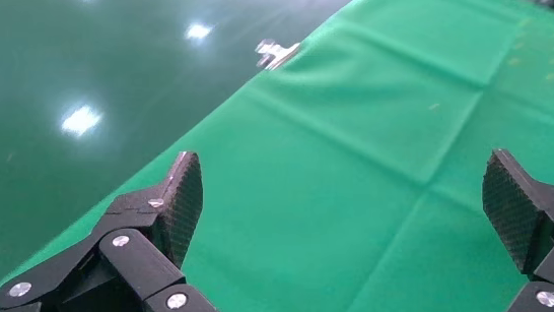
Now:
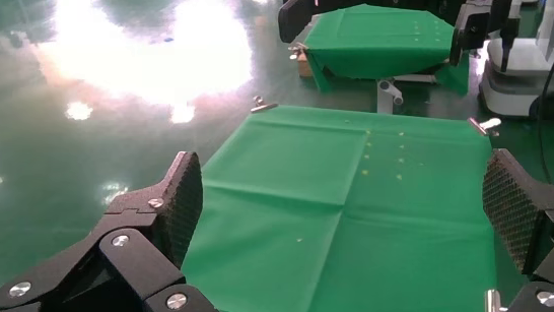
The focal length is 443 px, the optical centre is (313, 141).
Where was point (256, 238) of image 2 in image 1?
[390, 91]
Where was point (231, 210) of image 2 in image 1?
[368, 57]
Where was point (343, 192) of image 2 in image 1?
[487, 74]
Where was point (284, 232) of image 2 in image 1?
[419, 94]
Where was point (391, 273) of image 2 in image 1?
[524, 166]
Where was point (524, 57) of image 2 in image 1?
out of view
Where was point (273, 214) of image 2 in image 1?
[410, 74]
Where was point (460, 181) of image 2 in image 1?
out of view
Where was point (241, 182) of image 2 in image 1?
[381, 34]
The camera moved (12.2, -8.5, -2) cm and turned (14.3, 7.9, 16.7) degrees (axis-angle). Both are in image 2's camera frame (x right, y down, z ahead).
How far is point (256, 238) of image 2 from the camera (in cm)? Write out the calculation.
Same point in image 1: (390, 91)
Lens distortion: small
With the camera's turn undone = (390, 91) rotated by (-14.3, -7.9, -16.7) degrees = (327, 190)
Disparity in x = 327 - 256 = 71 px
Pixels from centre = 327 - 313 = 14 px
Depth = (focal length · move right - pixels from centre · move ahead) / disparity = (443 · 12.2 - 14 · (-2)) / 71 = (5404.6 - (-28)) / 71 = 5432.6 / 71 = 76.5 cm
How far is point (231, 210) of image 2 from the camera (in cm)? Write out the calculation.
Same point in image 1: (368, 57)
Lens distortion: small
With the camera's turn undone = (368, 57) rotated by (-14.3, -7.9, -16.7) degrees = (297, 164)
Disparity in x = 297 - 231 = 66 px
Pixels from centre = 297 - 313 = -16 px
Depth = (focal length · move right - pixels from centre · move ahead) / disparity = (443 · 12.2 - (-16) · (-2)) / 66 = (5404.6 - 32) / 66 = 5372.6 / 66 = 81.4 cm
